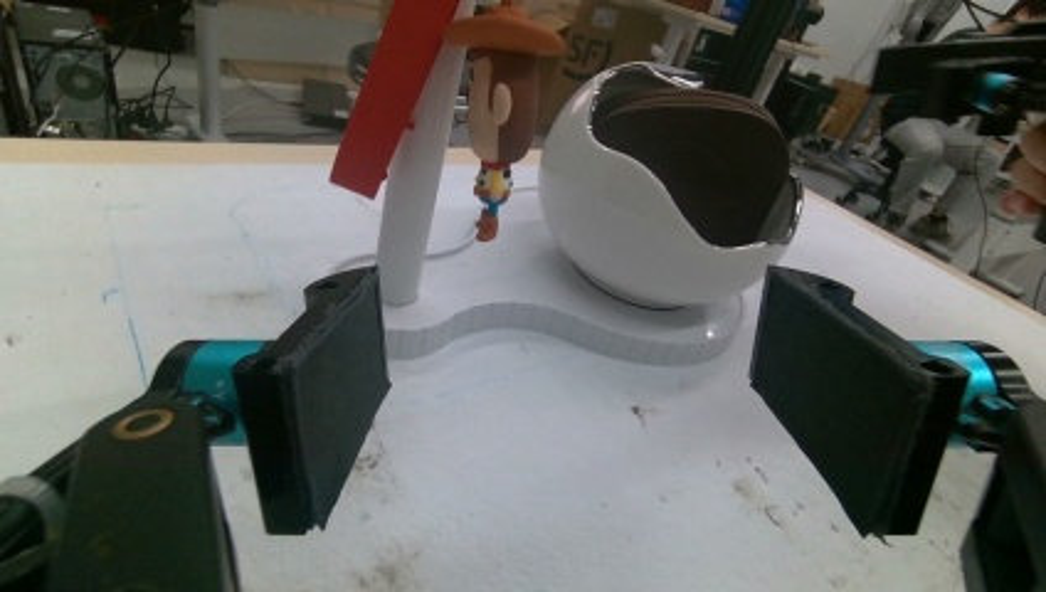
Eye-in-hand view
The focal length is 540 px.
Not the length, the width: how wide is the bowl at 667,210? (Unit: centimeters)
12.7 cm.

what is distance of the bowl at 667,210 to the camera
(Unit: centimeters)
22.3 cm.

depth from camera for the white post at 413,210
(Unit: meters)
0.206 m.

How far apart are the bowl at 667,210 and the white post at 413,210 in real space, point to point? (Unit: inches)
4.1 in.

